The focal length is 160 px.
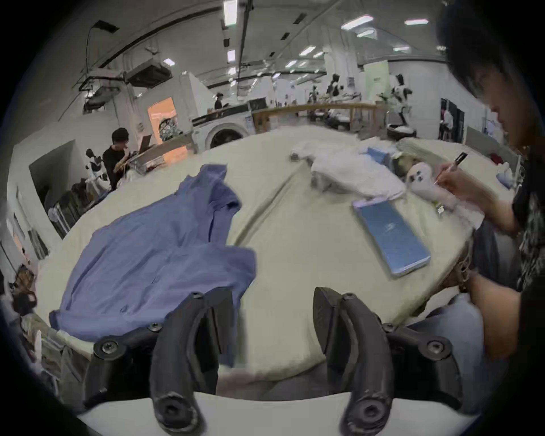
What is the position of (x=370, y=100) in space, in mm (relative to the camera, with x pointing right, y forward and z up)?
(2957, 3396, 3544)

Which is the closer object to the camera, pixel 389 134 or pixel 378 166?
pixel 378 166

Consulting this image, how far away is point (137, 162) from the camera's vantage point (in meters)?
1.35

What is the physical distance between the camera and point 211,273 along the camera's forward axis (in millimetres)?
191

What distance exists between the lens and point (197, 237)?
266mm

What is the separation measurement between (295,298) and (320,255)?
0.07 meters

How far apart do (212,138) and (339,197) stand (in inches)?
60.71

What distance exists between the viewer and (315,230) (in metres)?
0.24

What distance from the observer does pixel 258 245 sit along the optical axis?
9.54 inches

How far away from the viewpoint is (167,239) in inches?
10.99

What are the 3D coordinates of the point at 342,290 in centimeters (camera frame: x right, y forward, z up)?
(8.1, 16.4, -8.4)

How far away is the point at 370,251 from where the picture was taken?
0.626 ft

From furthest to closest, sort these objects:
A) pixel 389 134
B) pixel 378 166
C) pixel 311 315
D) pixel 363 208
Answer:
pixel 389 134 → pixel 378 166 → pixel 363 208 → pixel 311 315

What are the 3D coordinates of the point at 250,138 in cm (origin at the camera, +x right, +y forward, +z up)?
(-14.0, 95.7, 51.6)

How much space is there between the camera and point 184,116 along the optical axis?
4.73 metres

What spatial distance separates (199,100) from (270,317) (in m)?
7.63

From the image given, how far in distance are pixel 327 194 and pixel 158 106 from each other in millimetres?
7396

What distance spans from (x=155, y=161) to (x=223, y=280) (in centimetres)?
204.6

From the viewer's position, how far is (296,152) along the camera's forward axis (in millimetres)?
476

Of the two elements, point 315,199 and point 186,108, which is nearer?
point 315,199

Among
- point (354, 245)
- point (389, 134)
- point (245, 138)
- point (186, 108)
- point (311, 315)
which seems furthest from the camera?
point (186, 108)

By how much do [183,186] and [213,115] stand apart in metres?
1.24
